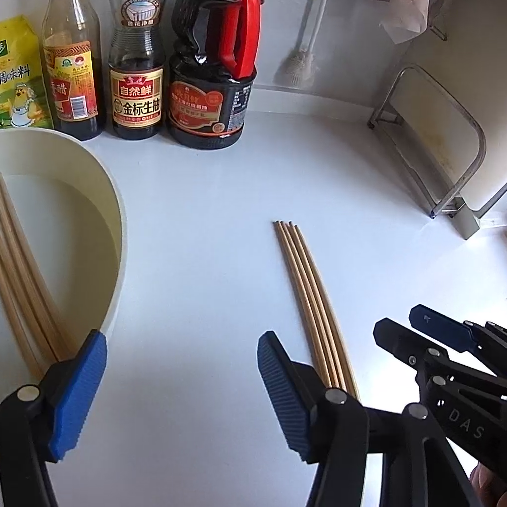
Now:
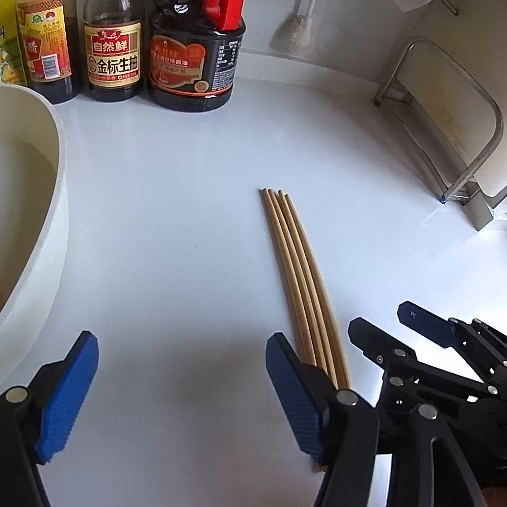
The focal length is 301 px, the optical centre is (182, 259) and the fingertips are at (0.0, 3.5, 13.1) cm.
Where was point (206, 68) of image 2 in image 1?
[223, 112]
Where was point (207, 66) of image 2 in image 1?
[224, 110]
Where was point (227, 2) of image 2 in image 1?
[243, 52]
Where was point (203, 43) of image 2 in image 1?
[221, 90]
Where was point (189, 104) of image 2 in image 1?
[206, 143]
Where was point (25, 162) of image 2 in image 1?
[68, 202]
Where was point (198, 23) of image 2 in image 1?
[217, 73]
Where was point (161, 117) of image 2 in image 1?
[180, 154]
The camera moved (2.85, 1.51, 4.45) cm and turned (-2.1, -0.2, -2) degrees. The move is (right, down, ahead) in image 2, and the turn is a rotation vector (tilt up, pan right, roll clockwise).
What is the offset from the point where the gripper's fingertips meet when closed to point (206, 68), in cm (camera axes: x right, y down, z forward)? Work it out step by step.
Same point in image 1: (223, 112)
Lens distortion: too large to triangulate
Depth by eye ≈ 25.5 cm
Right of the camera ≈ 2.4 cm
Down from the camera ≈ -18.9 cm
Offset = (right, down, depth) − fingertips = (2.4, -18.9, 25.5) − (0.0, 3.5, 13.1) = (2.4, -22.4, 12.4) cm
Between the fingers? no
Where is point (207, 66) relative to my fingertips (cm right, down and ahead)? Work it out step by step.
Same point in image 1: (224, 110)
Lens distortion: too large to triangulate
Depth by eye ≈ 25.3 cm
Right of the camera ≈ 2.5 cm
Down from the camera ≈ -19.0 cm
Offset = (right, down, depth) − fingertips = (2.5, -19.0, 25.3) − (0.0, 3.5, 13.1) = (2.5, -22.5, 12.2) cm
Between the fingers? no
